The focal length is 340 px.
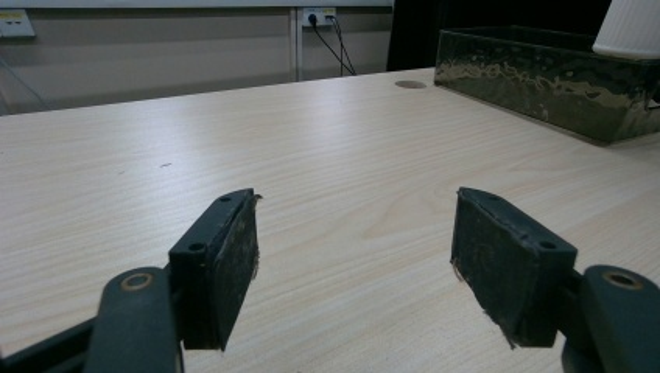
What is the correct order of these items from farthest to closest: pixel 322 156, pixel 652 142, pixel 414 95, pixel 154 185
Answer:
pixel 414 95, pixel 652 142, pixel 322 156, pixel 154 185

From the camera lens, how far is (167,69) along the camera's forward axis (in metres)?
1.34

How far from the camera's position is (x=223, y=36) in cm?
138.5

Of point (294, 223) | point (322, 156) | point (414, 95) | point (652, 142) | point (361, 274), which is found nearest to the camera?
point (361, 274)

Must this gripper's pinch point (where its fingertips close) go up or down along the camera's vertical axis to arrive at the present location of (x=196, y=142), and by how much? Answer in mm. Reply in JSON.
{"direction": "up", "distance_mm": 48}

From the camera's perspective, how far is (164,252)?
0.19 m

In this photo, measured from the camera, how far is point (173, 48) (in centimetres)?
130.3

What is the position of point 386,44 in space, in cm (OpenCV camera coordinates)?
(31.5, -76.6, 181.5)

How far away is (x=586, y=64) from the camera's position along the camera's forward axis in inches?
13.18

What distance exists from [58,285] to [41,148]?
0.645 feet

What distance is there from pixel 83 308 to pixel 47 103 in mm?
1489

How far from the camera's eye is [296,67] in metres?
1.65

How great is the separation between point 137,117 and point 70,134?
0.07 meters

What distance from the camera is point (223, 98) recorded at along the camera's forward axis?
43.8 centimetres

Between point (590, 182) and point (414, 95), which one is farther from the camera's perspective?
point (414, 95)

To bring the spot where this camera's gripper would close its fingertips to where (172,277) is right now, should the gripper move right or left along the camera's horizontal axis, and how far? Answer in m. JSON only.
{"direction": "left", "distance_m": 0.042}

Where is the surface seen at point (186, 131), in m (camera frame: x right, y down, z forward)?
(-0.146, -0.056, 0.344)

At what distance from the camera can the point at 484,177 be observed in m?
0.28

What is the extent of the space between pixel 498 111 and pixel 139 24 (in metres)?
1.29

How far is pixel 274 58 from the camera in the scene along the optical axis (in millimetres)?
1557

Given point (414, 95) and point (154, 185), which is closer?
point (154, 185)

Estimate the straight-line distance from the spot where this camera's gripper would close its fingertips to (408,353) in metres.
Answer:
0.08

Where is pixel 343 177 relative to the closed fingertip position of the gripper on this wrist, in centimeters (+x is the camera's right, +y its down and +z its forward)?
(0.1, -1.3, 15.9)

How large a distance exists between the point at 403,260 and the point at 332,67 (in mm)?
1675

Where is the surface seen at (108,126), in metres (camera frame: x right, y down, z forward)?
(-0.228, -0.061, 0.346)

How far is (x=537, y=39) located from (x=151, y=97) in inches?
53.49

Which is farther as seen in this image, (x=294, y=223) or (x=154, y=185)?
(x=154, y=185)
